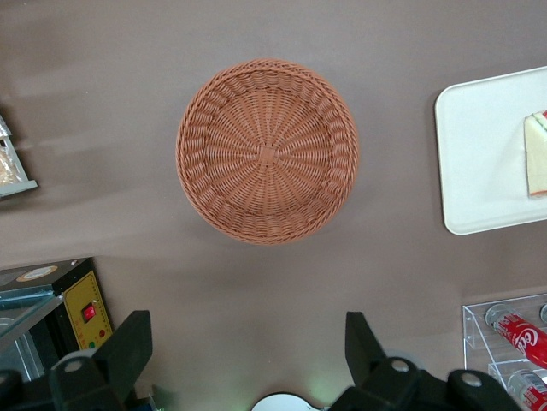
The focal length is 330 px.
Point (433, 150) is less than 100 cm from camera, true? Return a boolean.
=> true
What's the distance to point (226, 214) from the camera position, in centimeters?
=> approximately 58.1 cm
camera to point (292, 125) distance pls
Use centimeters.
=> approximately 56.0 cm
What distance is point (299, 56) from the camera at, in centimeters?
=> approximately 54.6 cm
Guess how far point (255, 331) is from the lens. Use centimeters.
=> approximately 66.8 cm
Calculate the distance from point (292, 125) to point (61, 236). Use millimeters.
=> approximately 479 mm
